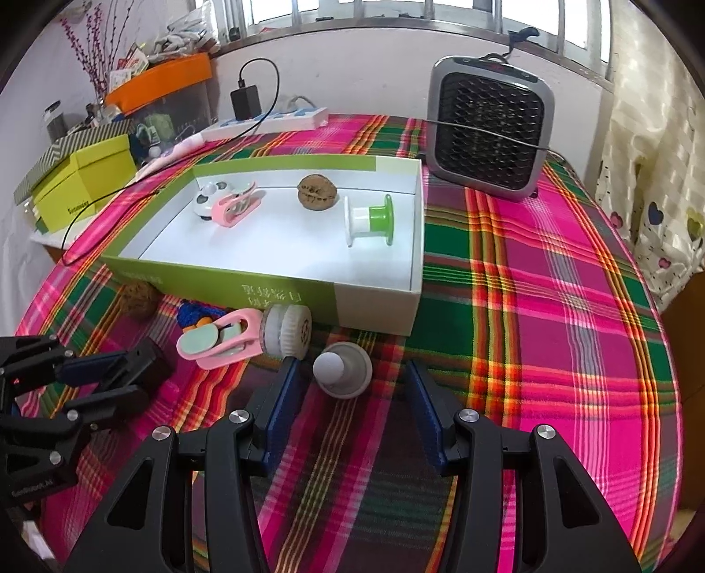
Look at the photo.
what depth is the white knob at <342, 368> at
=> 10.1 centimeters
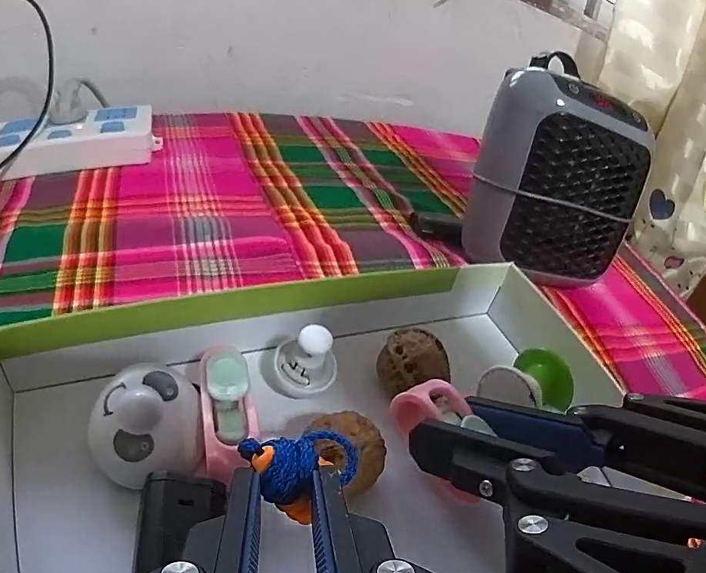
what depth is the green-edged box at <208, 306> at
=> 16.7 centimeters
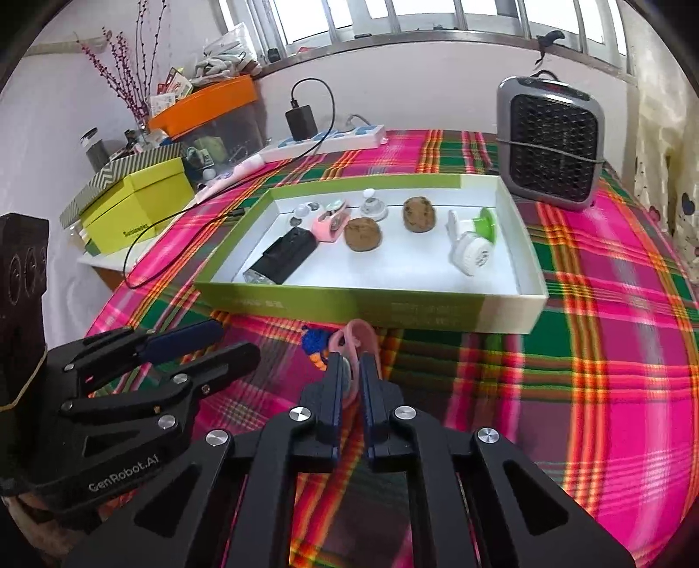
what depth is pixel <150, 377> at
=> 17.9 centimeters
